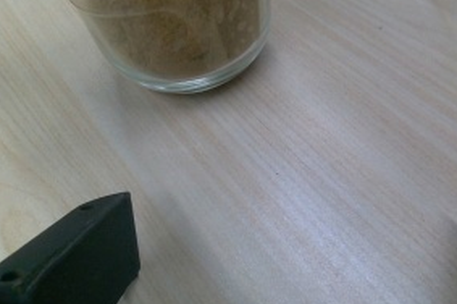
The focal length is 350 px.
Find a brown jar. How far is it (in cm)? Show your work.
Location: (176, 38)
Endpoints: (96, 41), (267, 41)
Span in the image = 267 - 96 = 171 px
Actual span ≈ 7.7 cm
Depth = focal length · actual span / span in the image = 350 · 7.7 / 171 = 15.8 cm
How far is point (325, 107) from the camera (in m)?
0.169
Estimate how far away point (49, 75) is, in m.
0.183
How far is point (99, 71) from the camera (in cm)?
18.4
